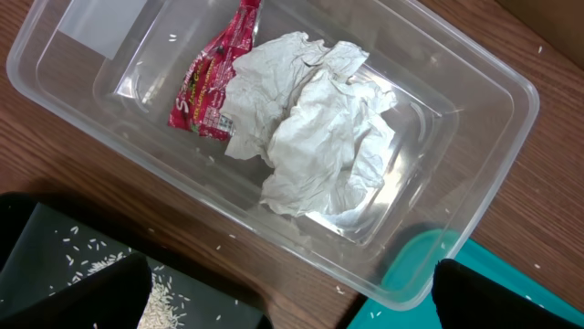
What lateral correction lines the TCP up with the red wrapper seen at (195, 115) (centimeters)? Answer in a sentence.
The off-center distance of the red wrapper seen at (195, 115) from the gripper centerline is 8.5 cm left.
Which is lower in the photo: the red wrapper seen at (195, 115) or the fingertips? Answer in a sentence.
The fingertips are lower in the photo.
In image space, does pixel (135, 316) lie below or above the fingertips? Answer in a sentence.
Pixel (135, 316) appears below the fingertips in the picture.
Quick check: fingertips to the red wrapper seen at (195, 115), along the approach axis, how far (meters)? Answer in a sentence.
The fingertips would draw level with the red wrapper seen at (195, 115) after a forward move of 0.183 m.
